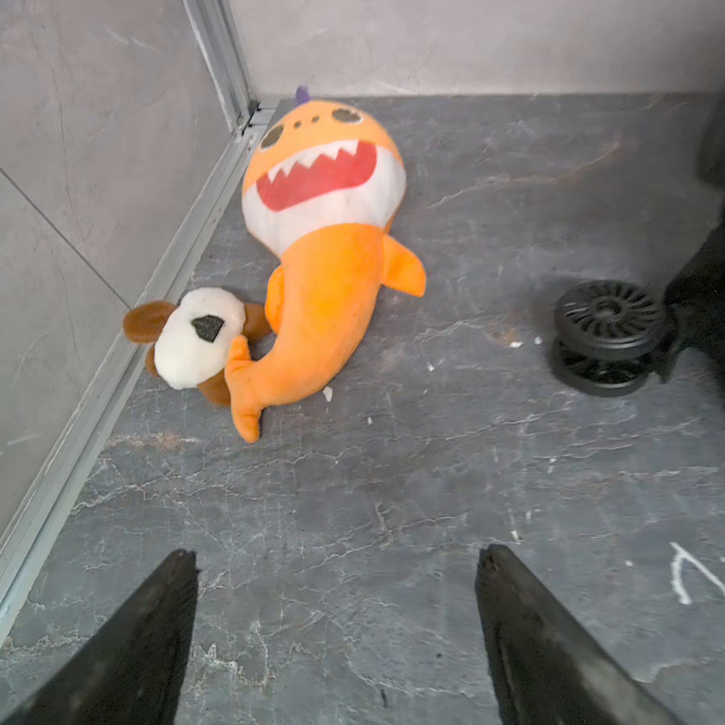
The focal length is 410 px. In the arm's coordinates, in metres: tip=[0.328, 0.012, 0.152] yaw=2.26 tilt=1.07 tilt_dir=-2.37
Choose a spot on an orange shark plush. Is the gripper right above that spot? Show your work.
Orange shark plush: at (324, 182)
Where the gripper would land: (378, 614)
Offset right in the picture ~ -0.014 m
Offset up in the picture ~ 0.210 m
Picture right, in the arm's axes = (cos(yaw), sin(yaw)) = (cos(2.26), sin(2.26)) = (-0.636, 0.772)
Picture up, in the arm's axes = (-sin(yaw), cos(yaw)) = (-0.772, -0.636)
Move = offset right * picture right + offset up * picture up = -0.014 * (-0.636, 0.772) + 0.210 * (-0.772, -0.636) = (-0.153, -0.144) m
New position = tip + move = (0.328, 0.012) + (-0.153, -0.144) = (0.175, -0.132) m
Distance to move = sqrt((-0.153)**2 + (-0.144)**2) = 0.210 m
Lined up (within 0.02 m)? 0.210 >= 0.02, so no
